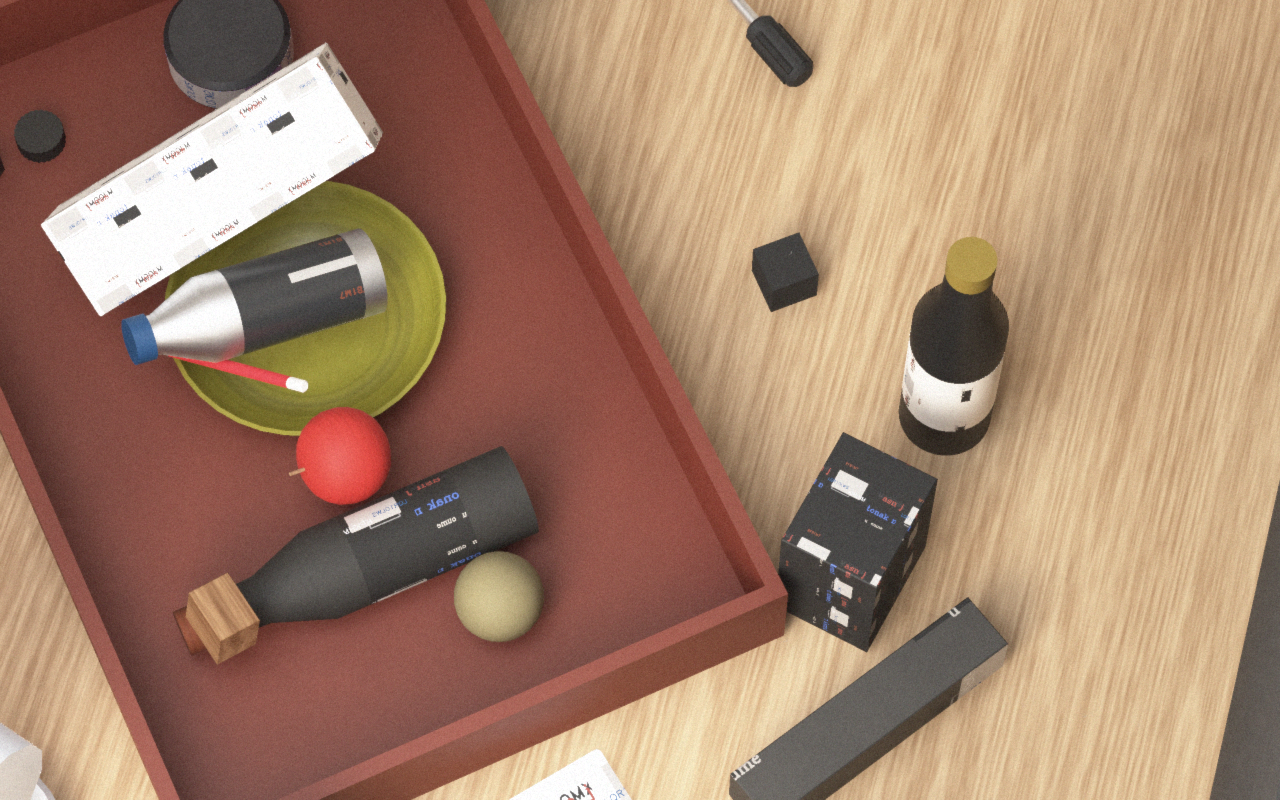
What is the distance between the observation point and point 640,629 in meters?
2.436

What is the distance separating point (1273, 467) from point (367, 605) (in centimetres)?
59.0

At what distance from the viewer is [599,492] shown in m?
2.474

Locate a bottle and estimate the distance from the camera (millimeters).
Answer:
[955,354], 2351 millimeters

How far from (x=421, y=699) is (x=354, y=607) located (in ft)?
0.236

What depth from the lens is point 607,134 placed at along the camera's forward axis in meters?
2.580

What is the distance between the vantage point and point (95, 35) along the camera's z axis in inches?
102.66

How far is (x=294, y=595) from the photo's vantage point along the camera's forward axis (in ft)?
7.855

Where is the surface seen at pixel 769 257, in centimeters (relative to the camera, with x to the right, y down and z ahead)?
(8.4, -9.3, 250.7)

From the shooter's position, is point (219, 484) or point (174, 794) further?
point (219, 484)

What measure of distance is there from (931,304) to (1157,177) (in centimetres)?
29.1

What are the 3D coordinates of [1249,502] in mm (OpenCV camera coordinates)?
(392, 66, 2473)

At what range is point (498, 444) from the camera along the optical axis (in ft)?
8.160

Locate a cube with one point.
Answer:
[785,272]

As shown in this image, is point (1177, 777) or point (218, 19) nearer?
point (1177, 777)

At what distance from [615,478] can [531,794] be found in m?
0.218

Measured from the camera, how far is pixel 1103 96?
101.99 inches

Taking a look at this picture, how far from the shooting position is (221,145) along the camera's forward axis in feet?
7.937
